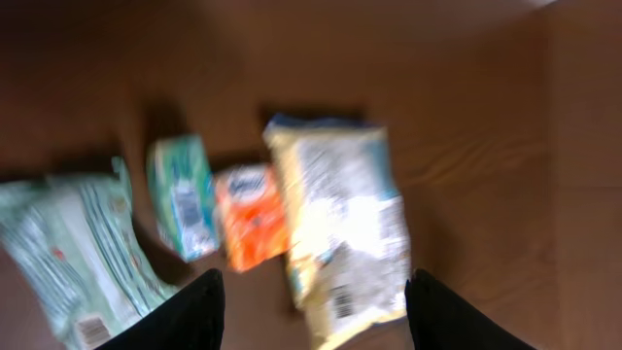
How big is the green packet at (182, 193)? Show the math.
Physical span ≈ 7.6 cm
Edge pixels: (172, 139), (195, 258)
Span in the image = √((195 - 172)² + (258 - 139)²) = 121 px
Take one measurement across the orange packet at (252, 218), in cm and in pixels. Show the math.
Physical span ≈ 7.6 cm
Edge pixels: (241, 166), (262, 260)
Span in the image = √((262 - 241)² + (260 - 166)²) = 96 px
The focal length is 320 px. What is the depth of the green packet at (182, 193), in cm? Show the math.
Depth = focal length · physical span / span in the image = 320 · 7.6 / 121 = 20.1 cm
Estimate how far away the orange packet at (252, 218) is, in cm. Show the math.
Depth = focal length · physical span / span in the image = 320 · 7.6 / 96 = 25.3 cm
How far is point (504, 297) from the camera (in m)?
0.575
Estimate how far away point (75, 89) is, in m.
0.204
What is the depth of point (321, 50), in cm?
32.5
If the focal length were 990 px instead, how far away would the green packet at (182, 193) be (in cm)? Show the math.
Depth = focal length · physical span / span in the image = 990 · 7.6 / 121 = 62.2 cm
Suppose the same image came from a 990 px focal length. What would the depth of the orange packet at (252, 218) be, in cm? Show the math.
Depth = focal length · physical span / span in the image = 990 · 7.6 / 96 = 78.4 cm
